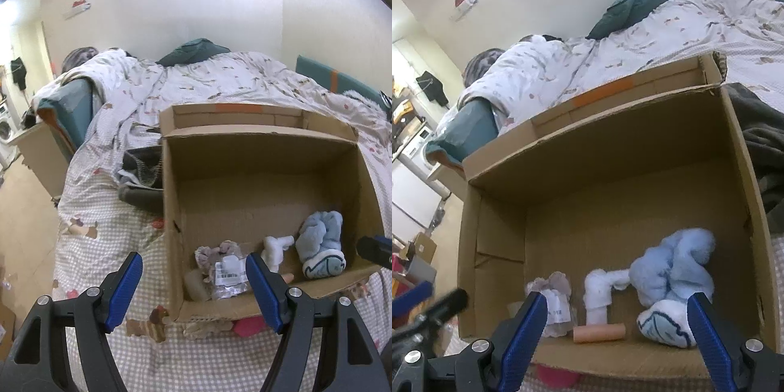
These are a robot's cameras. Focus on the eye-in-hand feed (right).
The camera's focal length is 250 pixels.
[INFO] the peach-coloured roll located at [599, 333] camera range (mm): 203
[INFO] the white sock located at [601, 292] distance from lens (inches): 9
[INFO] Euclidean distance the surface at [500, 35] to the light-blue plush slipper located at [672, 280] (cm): 182
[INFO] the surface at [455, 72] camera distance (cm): 298
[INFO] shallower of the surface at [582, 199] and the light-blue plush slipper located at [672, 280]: light-blue plush slipper located at [672, 280]
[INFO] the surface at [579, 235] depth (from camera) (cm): 29
